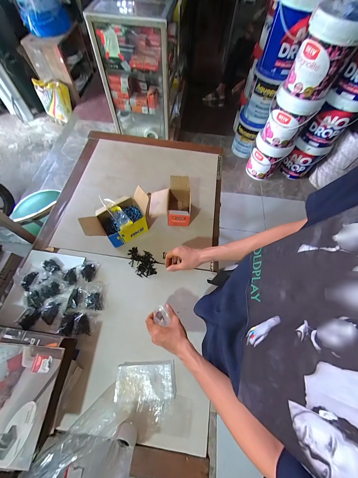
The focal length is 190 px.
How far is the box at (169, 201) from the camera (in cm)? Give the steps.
Edge pixels: (172, 175), (172, 226)
Actual span: about 19.6 cm
Span in pixels = 226 - 175 = 51 px
Depth = focal length * actual span / span in pixels = 190 * 19.6 / 51 = 73.0 cm
